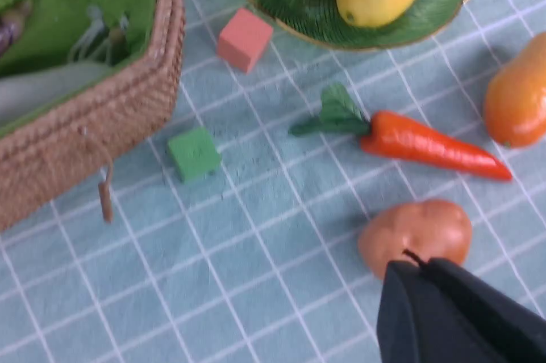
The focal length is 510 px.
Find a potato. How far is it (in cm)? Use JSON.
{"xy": [413, 236], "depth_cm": 38.8}
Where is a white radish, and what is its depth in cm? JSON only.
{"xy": [23, 96], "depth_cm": 37.3}
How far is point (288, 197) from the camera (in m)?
0.451
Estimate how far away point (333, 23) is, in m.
0.460
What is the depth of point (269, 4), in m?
0.450
